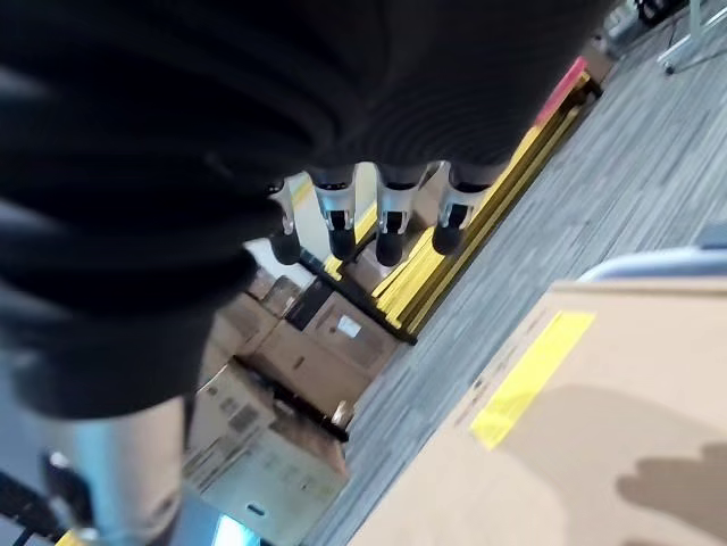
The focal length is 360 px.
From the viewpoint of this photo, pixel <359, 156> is 9.0 cm away.
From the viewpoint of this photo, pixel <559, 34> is 6.1 cm away.
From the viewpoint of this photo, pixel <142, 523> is 8.4 cm away.
